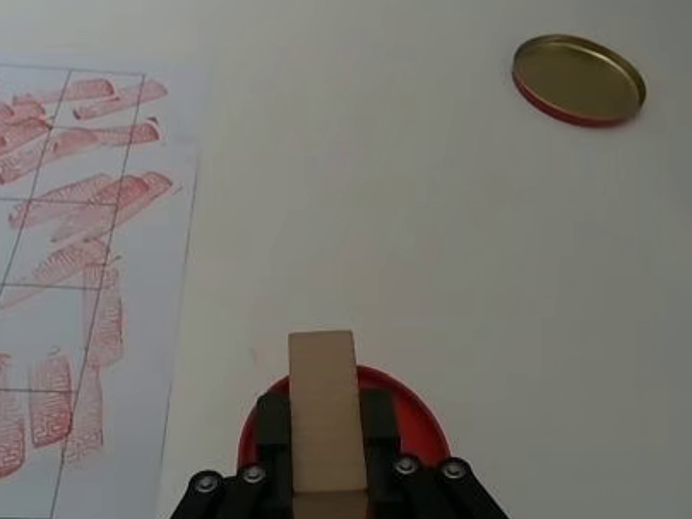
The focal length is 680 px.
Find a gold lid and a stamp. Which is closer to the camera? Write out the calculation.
Gold lid: at (581, 79), depth ≈ 33.4 cm
Stamp: at (326, 427), depth ≈ 16.0 cm
Comparison: 16.0 < 33.4
Closer: stamp
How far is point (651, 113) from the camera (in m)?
0.329
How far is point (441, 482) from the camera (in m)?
0.150
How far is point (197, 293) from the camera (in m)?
0.239
